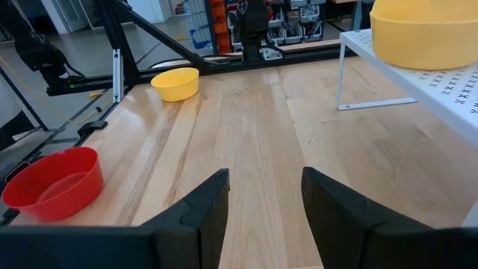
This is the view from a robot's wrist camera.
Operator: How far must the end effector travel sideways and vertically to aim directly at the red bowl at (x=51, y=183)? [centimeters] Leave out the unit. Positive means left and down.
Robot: [31, 15]
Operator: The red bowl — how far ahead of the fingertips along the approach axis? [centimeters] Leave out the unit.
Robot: 23
